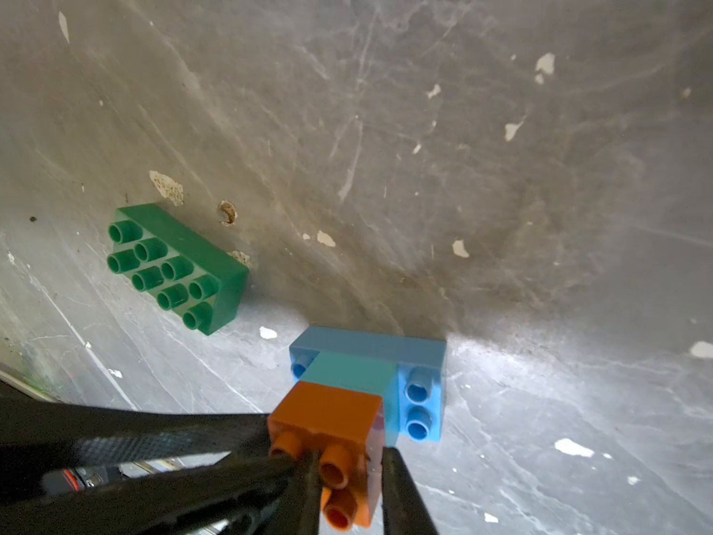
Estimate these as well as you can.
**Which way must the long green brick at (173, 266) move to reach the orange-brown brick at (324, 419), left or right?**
Right

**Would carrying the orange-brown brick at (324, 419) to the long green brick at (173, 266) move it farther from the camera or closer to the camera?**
Farther

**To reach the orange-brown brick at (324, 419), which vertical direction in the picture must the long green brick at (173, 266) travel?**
Down

